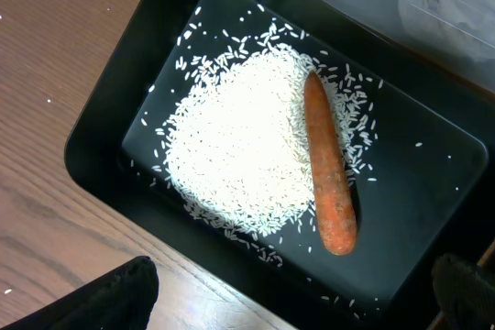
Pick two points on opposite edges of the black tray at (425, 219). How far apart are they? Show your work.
Actual size: about 18.8 cm
Edge pixels: (220, 277), (372, 36)
Size in pixels = sqrt((372 - 220)^2 + (277 - 36)^2) = 285 px
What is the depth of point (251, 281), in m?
0.214
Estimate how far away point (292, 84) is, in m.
0.223
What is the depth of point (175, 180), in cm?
23.6
